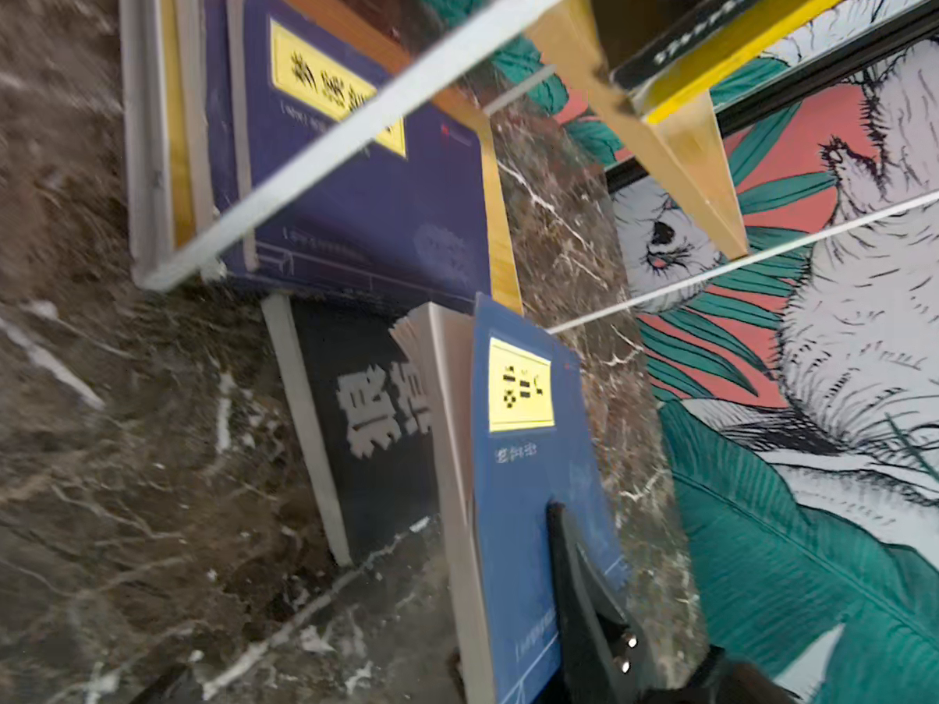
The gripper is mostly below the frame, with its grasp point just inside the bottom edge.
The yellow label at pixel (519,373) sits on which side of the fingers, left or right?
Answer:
right
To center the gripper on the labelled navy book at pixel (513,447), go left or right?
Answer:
right
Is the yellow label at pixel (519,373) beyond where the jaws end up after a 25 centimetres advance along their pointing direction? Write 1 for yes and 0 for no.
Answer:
0
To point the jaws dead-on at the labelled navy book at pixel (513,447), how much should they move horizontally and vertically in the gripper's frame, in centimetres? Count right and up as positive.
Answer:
(2.5, -2.3)
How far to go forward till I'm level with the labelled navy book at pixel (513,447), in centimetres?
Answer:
11.3
